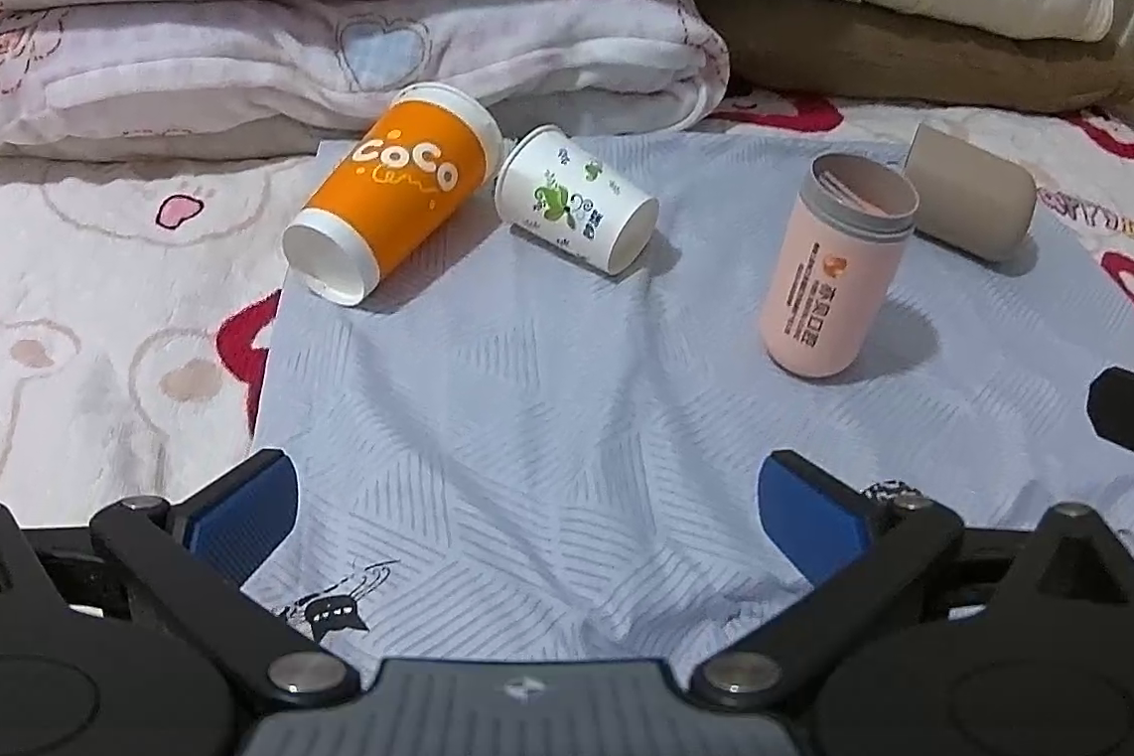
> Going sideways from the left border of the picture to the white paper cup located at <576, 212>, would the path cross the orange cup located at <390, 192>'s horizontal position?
yes
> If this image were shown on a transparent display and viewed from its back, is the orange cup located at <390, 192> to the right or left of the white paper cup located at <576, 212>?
right
